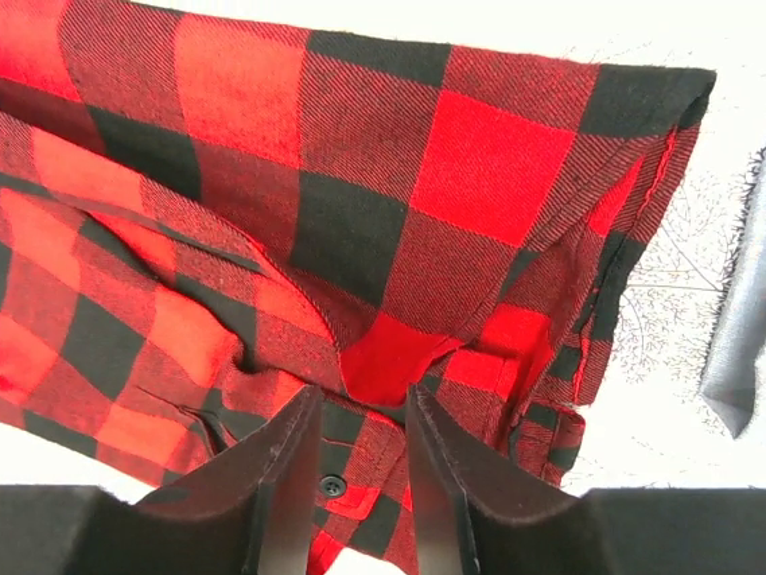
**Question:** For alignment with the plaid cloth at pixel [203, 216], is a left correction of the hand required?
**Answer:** yes

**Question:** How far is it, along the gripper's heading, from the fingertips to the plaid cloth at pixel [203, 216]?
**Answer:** 6 cm in the pointing direction.

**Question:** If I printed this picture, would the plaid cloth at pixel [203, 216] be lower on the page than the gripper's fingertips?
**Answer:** No.

